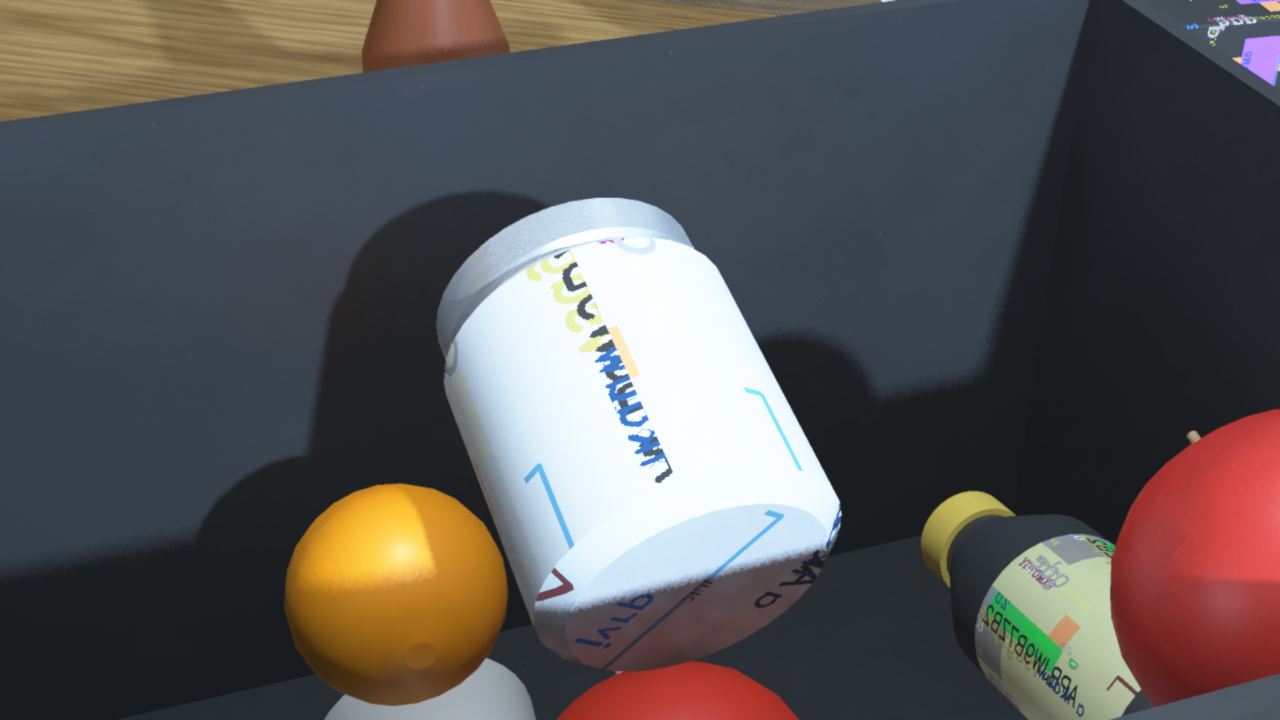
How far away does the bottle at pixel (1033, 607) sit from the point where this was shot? 19 inches.
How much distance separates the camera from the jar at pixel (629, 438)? 16 inches.
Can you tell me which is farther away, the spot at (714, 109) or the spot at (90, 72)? The spot at (90, 72).
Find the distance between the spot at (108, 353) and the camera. 21 inches.
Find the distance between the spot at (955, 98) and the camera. 23 inches.
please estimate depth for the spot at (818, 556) 17 inches.
